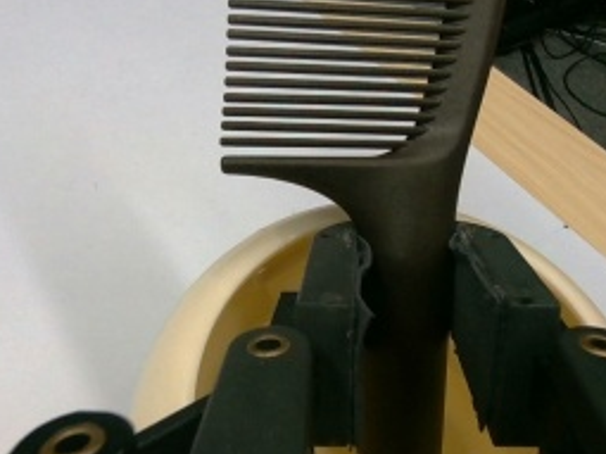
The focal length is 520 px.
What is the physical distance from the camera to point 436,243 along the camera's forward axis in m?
0.086

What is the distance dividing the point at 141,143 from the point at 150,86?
0.147 feet

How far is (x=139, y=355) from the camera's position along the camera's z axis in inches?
7.77

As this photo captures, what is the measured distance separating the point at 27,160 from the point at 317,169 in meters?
0.219

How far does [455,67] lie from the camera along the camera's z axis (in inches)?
3.18

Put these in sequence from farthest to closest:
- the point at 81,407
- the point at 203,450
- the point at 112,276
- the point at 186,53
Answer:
the point at 186,53
the point at 112,276
the point at 81,407
the point at 203,450

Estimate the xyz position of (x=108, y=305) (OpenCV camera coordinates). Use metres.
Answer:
(-0.075, 0.031, 0.210)

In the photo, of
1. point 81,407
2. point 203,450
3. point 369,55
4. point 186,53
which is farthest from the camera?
point 186,53

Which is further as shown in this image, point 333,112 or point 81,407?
point 81,407

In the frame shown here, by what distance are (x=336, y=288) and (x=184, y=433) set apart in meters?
0.027

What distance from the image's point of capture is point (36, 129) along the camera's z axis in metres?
0.270

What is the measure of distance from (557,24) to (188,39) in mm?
1598

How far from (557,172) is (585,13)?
1629 mm

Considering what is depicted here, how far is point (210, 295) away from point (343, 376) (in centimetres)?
4.1

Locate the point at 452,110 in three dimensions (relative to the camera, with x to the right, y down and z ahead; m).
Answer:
(0.024, -0.019, 0.081)

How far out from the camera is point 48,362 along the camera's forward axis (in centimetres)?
19.5

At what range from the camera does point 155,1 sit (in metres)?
0.348

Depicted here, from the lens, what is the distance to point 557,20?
1.543m

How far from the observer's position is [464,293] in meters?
0.081

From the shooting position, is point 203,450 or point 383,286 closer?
point 203,450

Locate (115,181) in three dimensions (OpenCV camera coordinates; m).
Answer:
(-0.086, -0.021, 0.251)

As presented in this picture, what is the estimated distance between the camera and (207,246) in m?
0.230

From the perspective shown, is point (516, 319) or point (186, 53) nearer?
point (516, 319)
